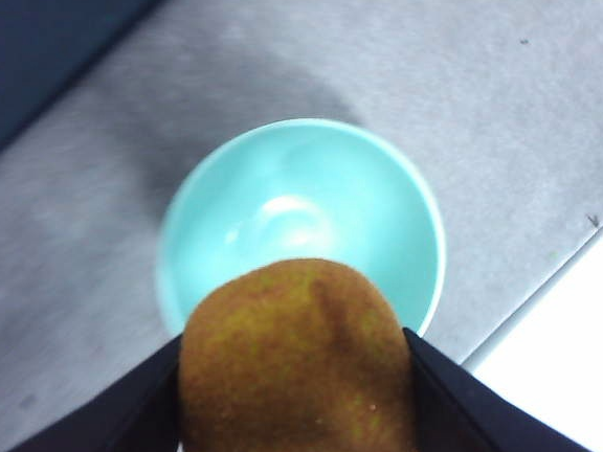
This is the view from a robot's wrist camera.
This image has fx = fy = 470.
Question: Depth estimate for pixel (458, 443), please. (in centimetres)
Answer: Approx. 8.4 cm.

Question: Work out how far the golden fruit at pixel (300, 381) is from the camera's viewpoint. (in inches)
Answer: Approx. 3.4 in.

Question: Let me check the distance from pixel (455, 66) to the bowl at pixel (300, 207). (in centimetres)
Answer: Approx. 11.6 cm.

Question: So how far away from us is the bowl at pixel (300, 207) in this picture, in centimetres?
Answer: Approx. 25.1 cm.

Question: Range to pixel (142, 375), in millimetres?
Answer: Approx. 97 mm.

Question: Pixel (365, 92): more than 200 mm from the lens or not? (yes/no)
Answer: Yes.

